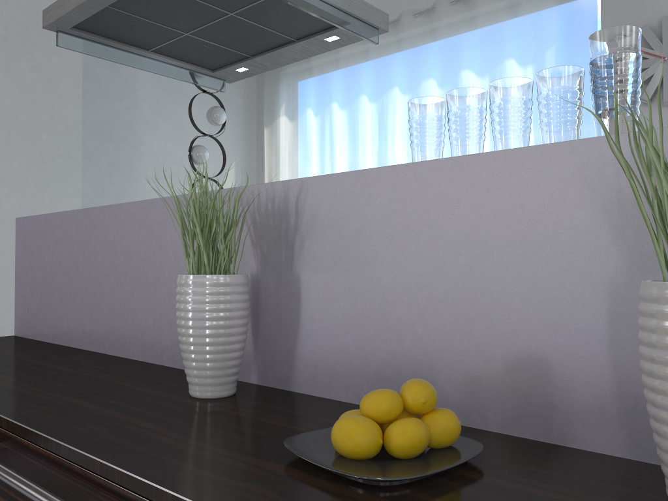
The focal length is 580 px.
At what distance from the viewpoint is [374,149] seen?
4744 millimetres

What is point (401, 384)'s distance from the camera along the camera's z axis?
1033 mm

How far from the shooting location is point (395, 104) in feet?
15.4

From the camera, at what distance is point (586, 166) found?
32.7 inches

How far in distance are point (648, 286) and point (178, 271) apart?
3.72 feet

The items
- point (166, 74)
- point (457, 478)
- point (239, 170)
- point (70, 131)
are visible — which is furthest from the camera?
point (239, 170)

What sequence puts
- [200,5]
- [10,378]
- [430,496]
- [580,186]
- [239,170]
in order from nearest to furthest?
[430,496] → [580,186] → [10,378] → [200,5] → [239,170]

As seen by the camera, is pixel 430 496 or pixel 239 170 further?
pixel 239 170

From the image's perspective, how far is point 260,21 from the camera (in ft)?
7.18

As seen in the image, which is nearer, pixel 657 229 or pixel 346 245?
pixel 657 229

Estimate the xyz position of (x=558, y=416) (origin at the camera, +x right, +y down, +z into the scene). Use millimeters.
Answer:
(331, 244, 851)

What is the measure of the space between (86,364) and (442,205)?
1086 mm

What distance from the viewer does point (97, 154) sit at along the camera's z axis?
181 inches

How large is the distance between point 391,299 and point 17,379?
3.00 ft

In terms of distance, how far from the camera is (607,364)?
0.81 metres

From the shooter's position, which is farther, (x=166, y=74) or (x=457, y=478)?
(x=166, y=74)

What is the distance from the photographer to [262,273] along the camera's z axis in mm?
1280

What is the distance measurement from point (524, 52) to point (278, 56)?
212cm

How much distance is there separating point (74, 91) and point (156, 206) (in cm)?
248

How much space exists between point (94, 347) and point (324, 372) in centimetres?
95

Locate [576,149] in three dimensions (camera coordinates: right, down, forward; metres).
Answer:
(0.35, -0.15, 0.84)

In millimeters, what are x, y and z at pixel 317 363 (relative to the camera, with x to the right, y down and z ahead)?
(-34, 227, 1168)

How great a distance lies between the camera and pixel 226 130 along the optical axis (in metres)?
5.58
